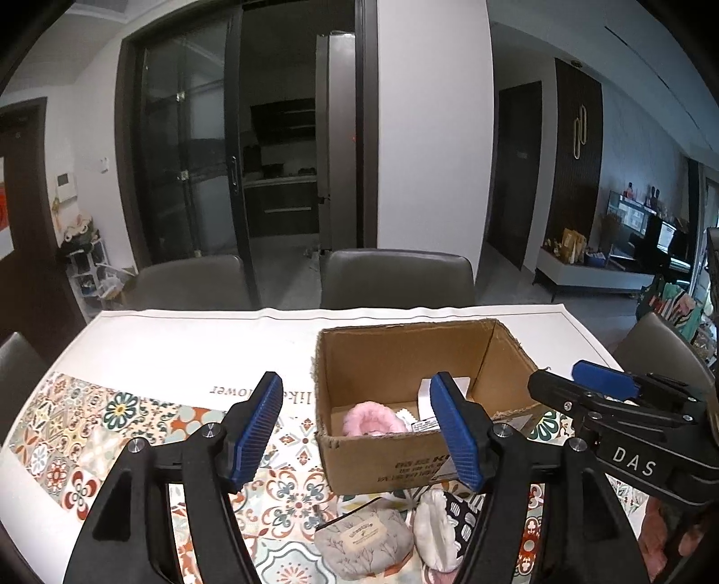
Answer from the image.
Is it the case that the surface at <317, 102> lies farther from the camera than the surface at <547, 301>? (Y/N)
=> N
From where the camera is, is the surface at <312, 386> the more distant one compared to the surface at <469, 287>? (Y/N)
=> N
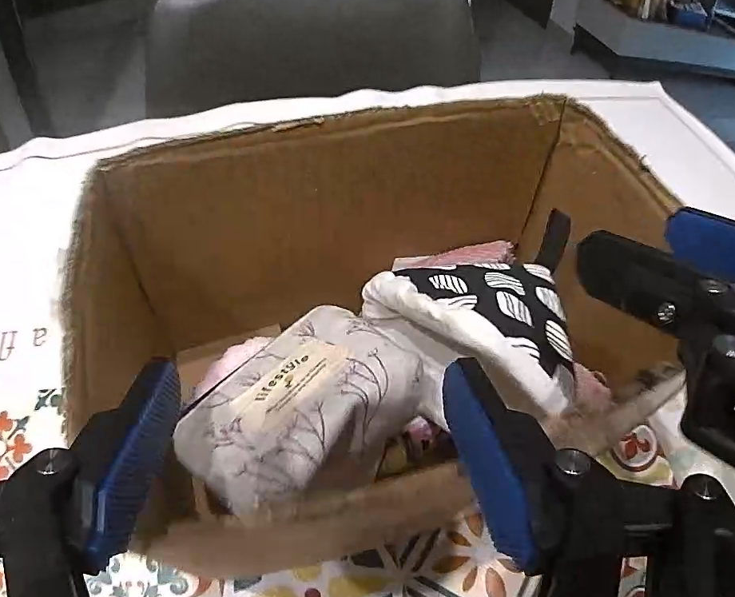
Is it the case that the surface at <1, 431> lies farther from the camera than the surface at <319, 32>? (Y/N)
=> N
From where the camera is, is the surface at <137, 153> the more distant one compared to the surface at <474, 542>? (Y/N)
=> N
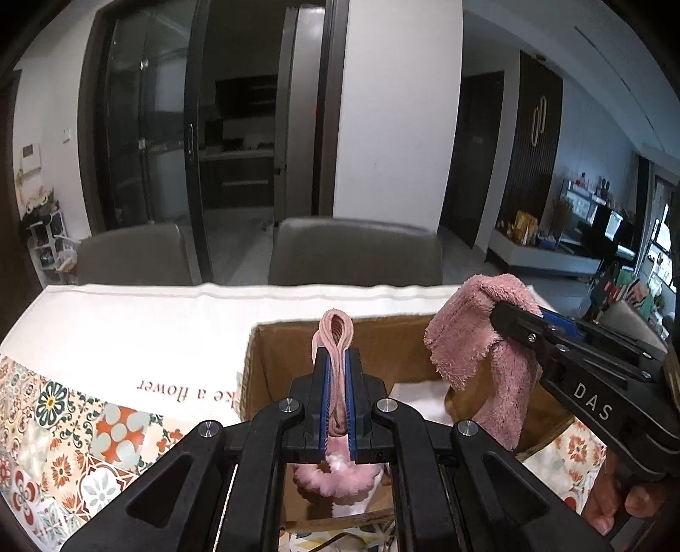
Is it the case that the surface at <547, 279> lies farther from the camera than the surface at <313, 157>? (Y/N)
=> Y
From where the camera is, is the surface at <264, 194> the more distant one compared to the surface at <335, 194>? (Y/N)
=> Y
